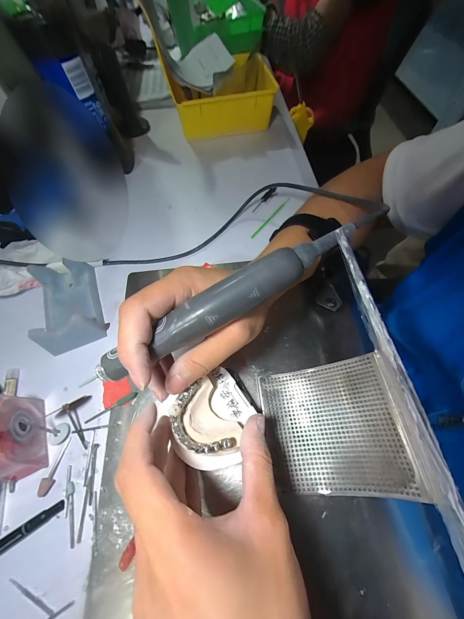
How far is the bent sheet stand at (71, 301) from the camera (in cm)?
26.9
